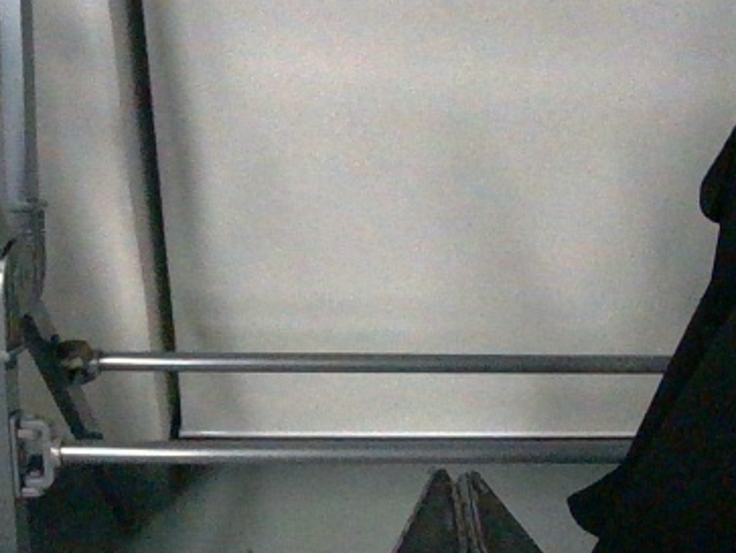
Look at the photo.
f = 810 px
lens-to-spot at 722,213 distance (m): 0.740
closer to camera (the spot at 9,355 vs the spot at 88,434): spot at 9,355
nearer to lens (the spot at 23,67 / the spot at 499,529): spot at 499,529
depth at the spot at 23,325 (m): 1.017
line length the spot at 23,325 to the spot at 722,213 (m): 0.815
